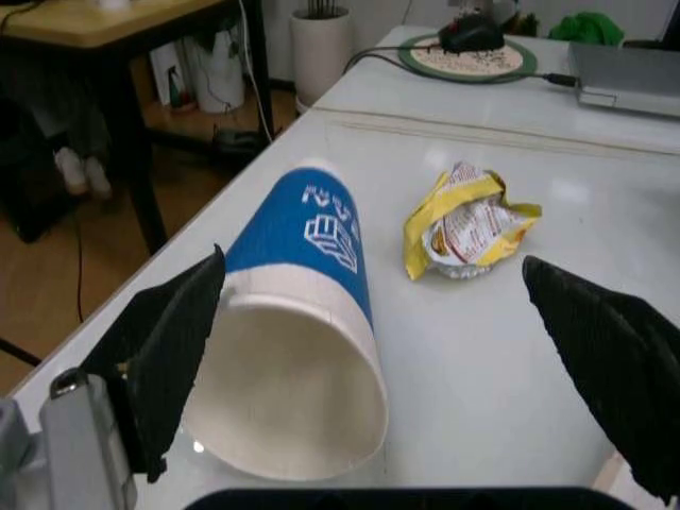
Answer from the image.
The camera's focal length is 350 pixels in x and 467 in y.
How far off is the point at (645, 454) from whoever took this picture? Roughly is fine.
approximately 7 cm

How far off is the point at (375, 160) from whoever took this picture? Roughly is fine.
approximately 35 cm

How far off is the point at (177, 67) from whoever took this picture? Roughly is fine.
approximately 254 cm

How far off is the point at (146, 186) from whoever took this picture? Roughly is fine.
approximately 106 cm

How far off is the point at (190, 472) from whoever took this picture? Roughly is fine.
approximately 16 cm

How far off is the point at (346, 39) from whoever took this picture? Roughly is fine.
approximately 214 cm

